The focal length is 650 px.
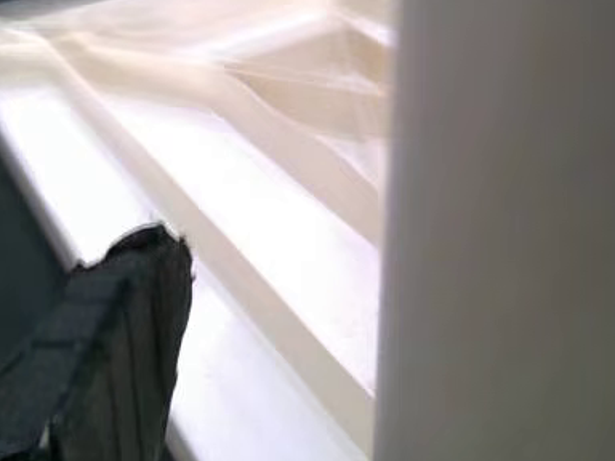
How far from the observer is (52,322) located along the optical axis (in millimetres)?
76

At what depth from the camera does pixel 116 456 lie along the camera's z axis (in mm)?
73

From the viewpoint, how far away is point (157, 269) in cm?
9.1

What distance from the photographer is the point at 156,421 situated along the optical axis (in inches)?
3.37

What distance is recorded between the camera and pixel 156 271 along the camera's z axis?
91mm

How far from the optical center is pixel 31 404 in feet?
0.215

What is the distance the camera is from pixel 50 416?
0.209 feet

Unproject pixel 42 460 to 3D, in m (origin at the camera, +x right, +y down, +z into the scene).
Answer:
(-0.024, 0.021, 0.062)

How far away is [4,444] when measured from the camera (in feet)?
0.206

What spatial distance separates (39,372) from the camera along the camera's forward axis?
2.72 inches
